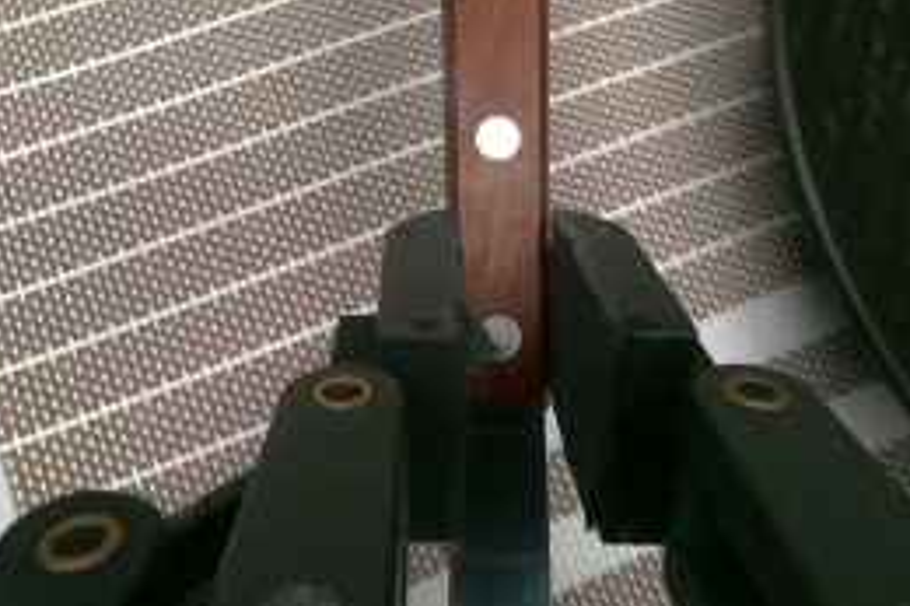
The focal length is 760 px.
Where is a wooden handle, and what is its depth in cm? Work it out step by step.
Location: (502, 75)
Endpoints: (445, 128), (543, 126)
Span in the image = √((543 - 445)² + (128 - 126)²) = 98 px
Actual span ≈ 1.2 cm
Depth = focal length · actual span / span in the image = 760 · 1.2 / 98 = 9.3 cm
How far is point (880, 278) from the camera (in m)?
0.124
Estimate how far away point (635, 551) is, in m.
0.133
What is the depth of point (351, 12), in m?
0.151
